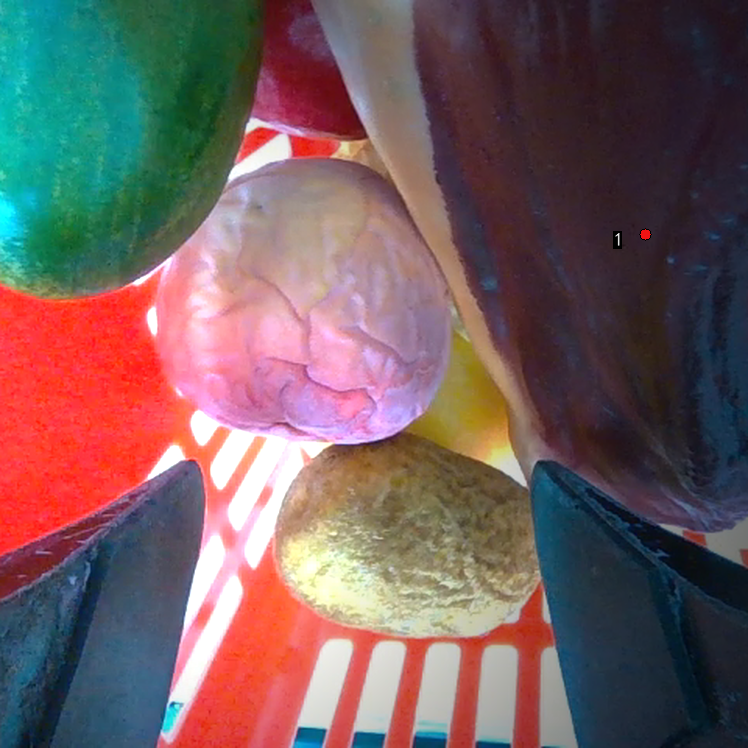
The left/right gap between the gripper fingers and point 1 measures 3 cm right.
